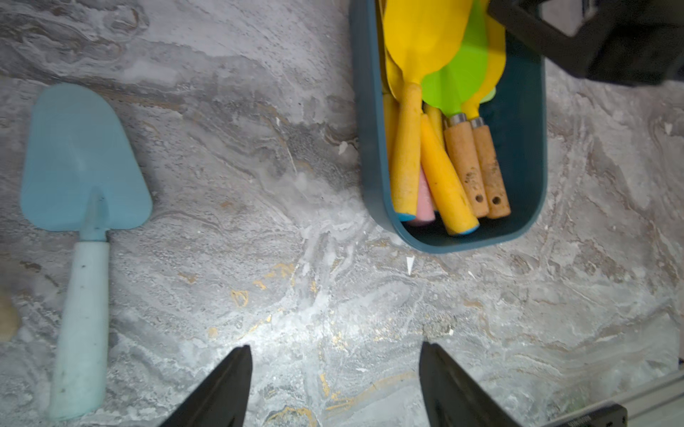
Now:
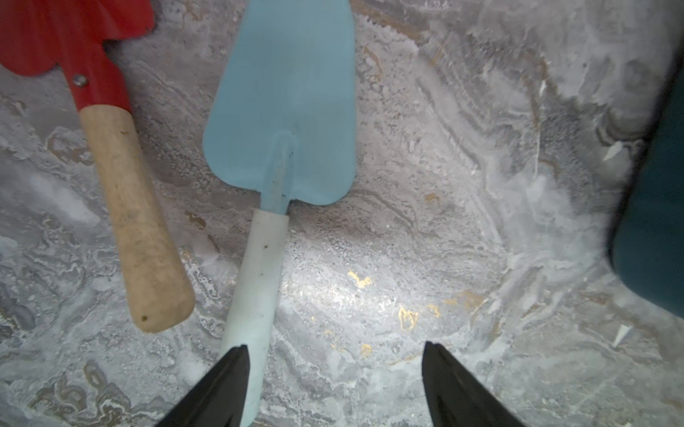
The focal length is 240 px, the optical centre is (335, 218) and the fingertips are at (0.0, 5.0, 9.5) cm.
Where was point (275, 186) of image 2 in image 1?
[87, 223]
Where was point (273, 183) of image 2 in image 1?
[88, 221]
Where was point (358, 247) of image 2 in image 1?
[180, 253]
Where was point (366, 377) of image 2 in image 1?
[220, 356]
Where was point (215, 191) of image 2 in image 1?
[44, 240]
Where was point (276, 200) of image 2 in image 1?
[90, 232]
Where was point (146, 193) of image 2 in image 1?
out of view
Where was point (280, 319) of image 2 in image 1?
[128, 327]
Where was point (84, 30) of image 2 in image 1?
out of view
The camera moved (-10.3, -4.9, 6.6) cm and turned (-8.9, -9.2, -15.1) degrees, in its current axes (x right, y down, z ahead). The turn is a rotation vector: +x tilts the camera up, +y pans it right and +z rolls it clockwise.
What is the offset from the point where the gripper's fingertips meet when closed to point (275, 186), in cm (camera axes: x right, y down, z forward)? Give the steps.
Match in image 1: (87, 223)
Lens distortion: small
Without the rotation = (87, 223) rotated by (8.9, 9.2, 15.1) degrees = (161, 134)
Parallax in x = 161 - 275 = -114 px
Pixels from centre = 161 - 335 = -174 px
Depth = (focal length * move right - pixels from centre * move ahead) / parallax = (240 * (-10.3) - (-174) * 6.6) / (-114) = (-2472 - (-1148.4)) / (-114) = -1323.6 / (-114) = 11.6 cm
Right of the camera = (x - centre x) * depth / focal length = (275 - 335) * 11.6 / 240 = -2.9 cm
Down from the camera = (y - centre y) * depth / focal length = (186 - 218) * 11.6 / 240 = -1.5 cm
Offset = (right, down, depth) - fingertips = (-2.9, -1.5, 11.6) - (0.0, 5.0, 9.5) = (-2.9, -6.5, 2.1) cm
Between the fingers? no
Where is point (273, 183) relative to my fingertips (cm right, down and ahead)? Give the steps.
Match in image 1: (88, 221)
Lens distortion: small
Without the rotation = (88, 221) rotated by (8.9, 9.2, 15.1) degrees = (162, 133)
Parallax in x = 162 - 273 = -111 px
Pixels from centre = 162 - 335 = -173 px
Depth = (focal length * move right - pixels from centre * move ahead) / parallax = (240 * (-10.3) - (-173) * 6.6) / (-111) = (-2472 - (-1141.8)) / (-111) = -1330.2 / (-111) = 12.0 cm
Right of the camera = (x - centre x) * depth / focal length = (273 - 335) * 12.0 / 240 = -3.1 cm
Down from the camera = (y - centre y) * depth / focal length = (183 - 218) * 12.0 / 240 = -1.8 cm
Offset = (right, down, depth) - fingertips = (-3.1, -1.8, 12.0) - (0.0, 5.0, 9.5) = (-3.1, -6.8, 2.5) cm
Between the fingers? no
